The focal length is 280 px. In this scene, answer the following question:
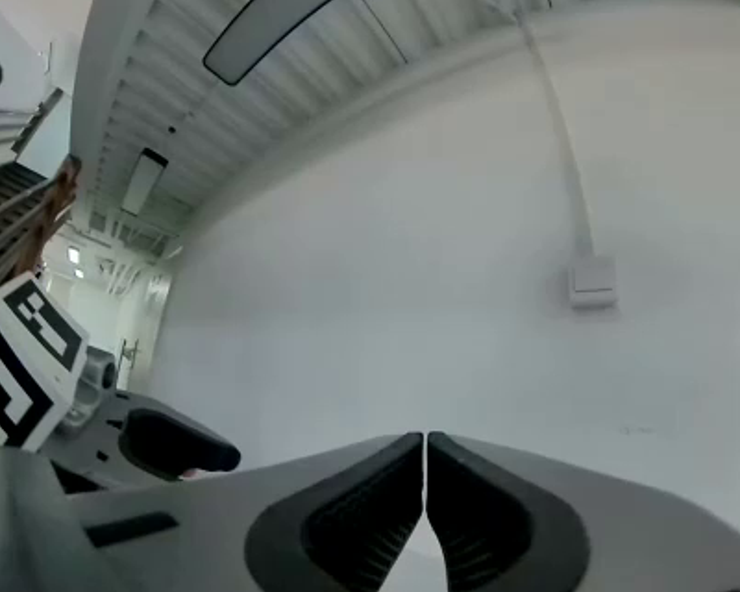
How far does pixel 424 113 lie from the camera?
0.847 metres

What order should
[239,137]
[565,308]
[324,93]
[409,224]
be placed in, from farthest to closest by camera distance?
[239,137]
[324,93]
[409,224]
[565,308]

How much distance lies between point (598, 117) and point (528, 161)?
0.218 m

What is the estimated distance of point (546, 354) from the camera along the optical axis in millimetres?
416

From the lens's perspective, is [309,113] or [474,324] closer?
[474,324]

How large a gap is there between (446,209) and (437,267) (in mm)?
155

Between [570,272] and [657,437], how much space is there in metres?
0.307

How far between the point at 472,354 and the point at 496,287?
14.2cm

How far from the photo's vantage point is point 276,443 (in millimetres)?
806

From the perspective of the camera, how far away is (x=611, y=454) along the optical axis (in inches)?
11.70

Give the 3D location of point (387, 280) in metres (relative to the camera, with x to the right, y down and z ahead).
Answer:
(0.043, -0.040, 0.706)

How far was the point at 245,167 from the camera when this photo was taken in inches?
77.65

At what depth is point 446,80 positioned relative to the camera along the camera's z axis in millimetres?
845

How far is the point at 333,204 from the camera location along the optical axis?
3.220 ft

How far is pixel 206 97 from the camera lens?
142.2 centimetres

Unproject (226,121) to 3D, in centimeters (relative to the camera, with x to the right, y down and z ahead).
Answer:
(-95.9, -110.5, 160.6)

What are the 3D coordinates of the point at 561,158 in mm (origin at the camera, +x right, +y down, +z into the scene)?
(414, -318, 496)

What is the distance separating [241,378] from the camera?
3.413ft

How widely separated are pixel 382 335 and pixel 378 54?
1301 millimetres

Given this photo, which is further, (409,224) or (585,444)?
(409,224)

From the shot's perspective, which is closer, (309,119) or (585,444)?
(585,444)

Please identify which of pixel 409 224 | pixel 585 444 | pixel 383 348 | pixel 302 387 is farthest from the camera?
pixel 302 387

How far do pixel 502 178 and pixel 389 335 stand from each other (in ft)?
1.509
